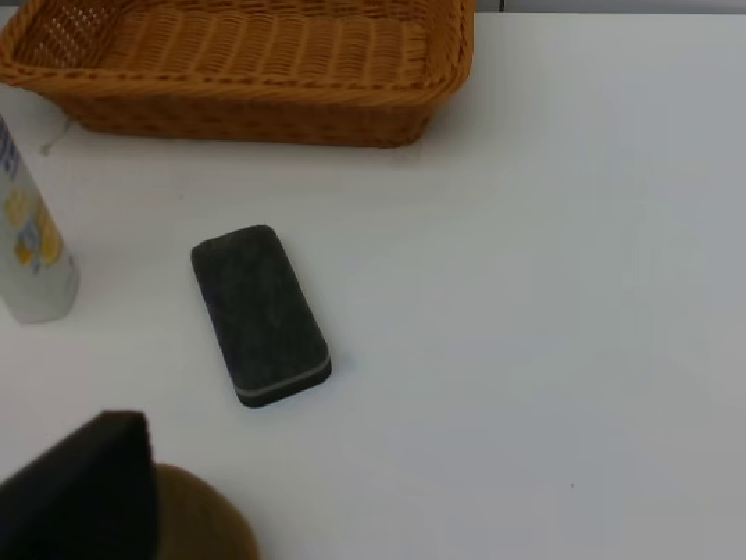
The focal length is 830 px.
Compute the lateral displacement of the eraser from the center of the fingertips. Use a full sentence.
Taken left-right from the claw, the eraser is located 10.0 centimeters left.

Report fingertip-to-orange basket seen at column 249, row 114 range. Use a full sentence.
The orange basket is located 44.6 centimeters from the end effector's fingertips.

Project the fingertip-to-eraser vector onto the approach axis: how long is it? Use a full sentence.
Measured along the approach axis, the fingertips are short of the eraser by 29.8 centimeters.

